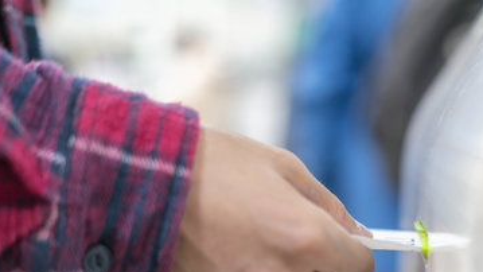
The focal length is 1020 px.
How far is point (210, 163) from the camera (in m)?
0.386
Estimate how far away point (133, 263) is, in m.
0.385
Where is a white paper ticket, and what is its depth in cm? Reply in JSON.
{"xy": [412, 240], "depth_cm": 43.2}
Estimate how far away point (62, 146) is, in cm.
36.9
